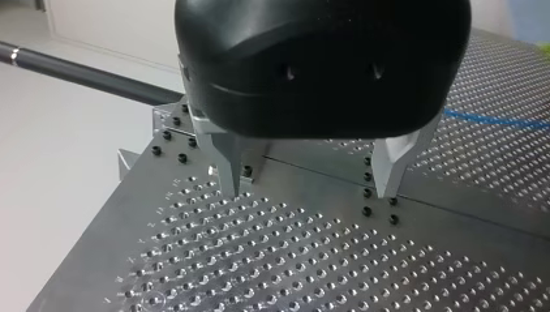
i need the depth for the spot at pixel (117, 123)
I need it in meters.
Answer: 1.523 m.
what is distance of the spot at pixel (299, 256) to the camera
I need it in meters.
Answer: 0.372 m.
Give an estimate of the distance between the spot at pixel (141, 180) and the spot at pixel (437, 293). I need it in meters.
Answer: 0.310 m.
